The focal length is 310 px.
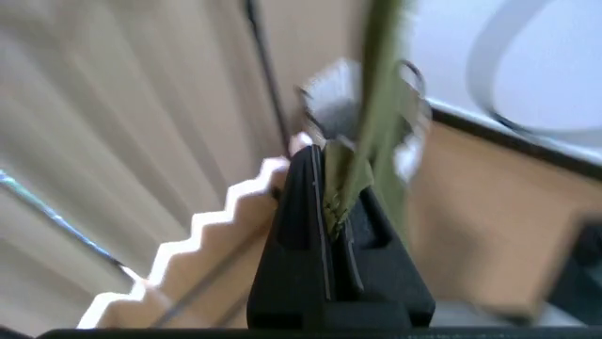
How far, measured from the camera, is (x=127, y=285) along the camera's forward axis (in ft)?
3.503

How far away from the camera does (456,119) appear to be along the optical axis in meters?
1.375

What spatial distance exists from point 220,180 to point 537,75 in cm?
121.3

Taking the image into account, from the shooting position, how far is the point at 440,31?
119.7 centimetres

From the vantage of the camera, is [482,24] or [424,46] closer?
[482,24]

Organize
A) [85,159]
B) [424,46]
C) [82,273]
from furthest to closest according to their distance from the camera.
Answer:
[424,46] → [82,273] → [85,159]

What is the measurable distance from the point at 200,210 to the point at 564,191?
135.8 cm

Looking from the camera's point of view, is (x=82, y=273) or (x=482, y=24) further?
(x=482, y=24)

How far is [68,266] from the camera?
0.911 m

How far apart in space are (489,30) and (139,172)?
127.8cm

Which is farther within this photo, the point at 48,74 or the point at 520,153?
the point at 520,153

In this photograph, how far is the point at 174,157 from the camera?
3.246ft

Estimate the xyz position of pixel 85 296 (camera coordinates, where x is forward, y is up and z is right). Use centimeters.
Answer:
(101.2, -42.0, -69.3)

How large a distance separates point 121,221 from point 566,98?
1.558 meters

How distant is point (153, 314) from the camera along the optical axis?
1048mm

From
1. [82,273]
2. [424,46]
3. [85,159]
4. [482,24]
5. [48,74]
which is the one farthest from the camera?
[424,46]

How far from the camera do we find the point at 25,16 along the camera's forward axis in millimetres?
610

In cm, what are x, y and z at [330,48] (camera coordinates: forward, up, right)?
(128.1, 49.7, 14.2)

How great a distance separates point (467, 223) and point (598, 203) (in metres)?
0.455

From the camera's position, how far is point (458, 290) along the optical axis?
95.1 cm

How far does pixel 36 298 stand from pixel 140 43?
0.767 metres

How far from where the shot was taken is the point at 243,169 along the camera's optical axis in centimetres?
124.8

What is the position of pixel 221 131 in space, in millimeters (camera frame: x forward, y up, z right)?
(1075, 129, -258)
